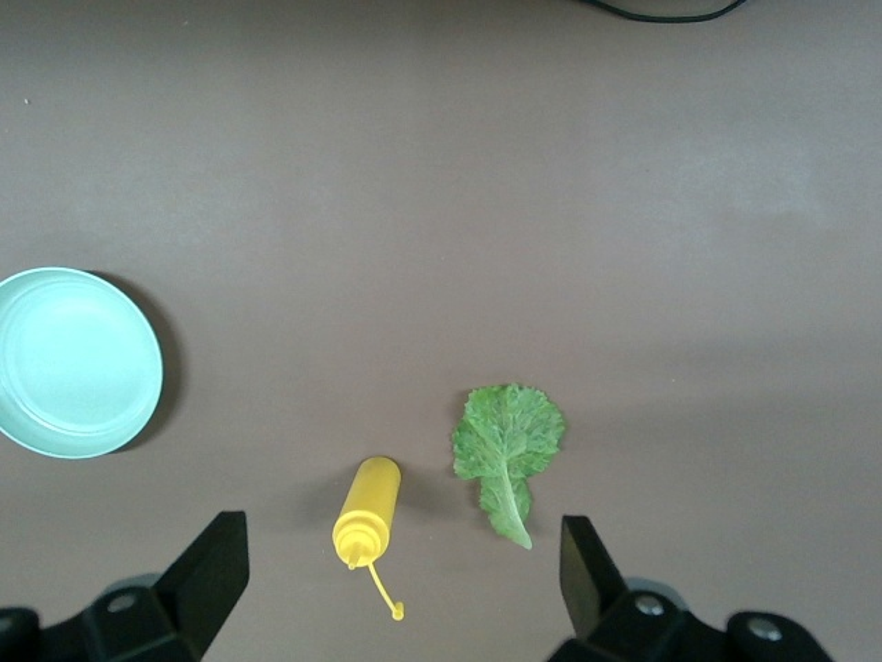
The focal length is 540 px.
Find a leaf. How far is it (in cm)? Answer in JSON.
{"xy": [510, 430], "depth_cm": 55.3}
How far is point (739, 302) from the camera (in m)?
0.55
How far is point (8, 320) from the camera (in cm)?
54.6
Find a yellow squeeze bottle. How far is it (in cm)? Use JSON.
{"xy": [363, 527], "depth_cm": 43.2}
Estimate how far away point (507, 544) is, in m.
0.59
